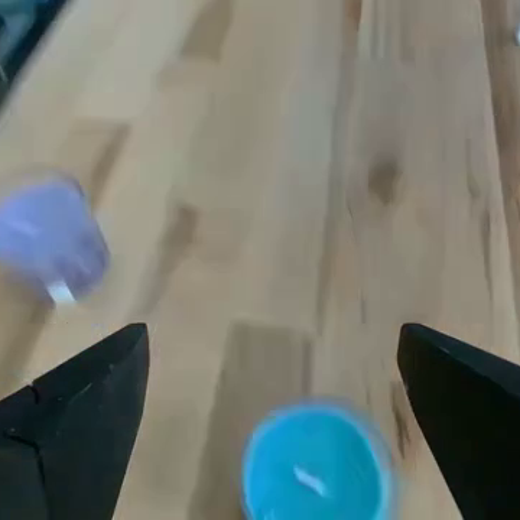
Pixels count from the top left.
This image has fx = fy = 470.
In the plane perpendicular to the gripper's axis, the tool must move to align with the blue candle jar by 0.02 m to the right and 0.07 m down.
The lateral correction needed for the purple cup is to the left.
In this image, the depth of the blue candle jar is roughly 0.15 m.
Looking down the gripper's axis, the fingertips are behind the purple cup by 0.11 m.
